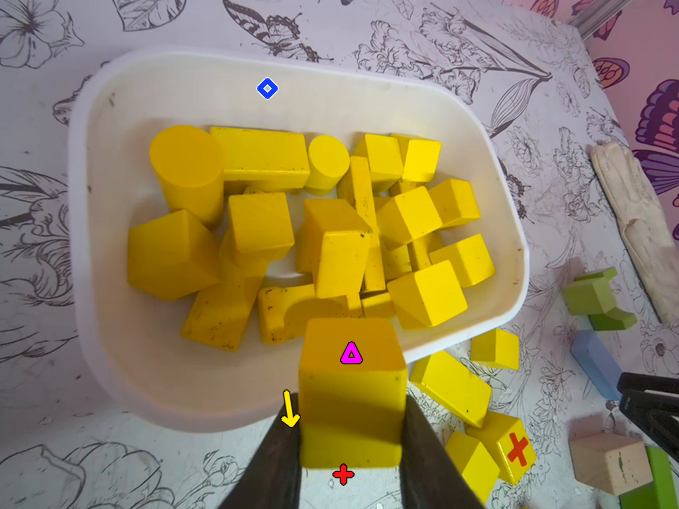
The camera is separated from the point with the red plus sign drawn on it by 179 millimetres.
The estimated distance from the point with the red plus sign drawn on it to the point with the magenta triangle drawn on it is 138 millimetres.
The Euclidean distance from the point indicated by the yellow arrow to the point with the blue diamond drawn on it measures 163 millimetres.
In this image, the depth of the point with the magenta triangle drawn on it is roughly 84 millimetres.
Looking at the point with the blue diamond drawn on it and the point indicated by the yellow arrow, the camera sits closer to the point indicated by the yellow arrow.
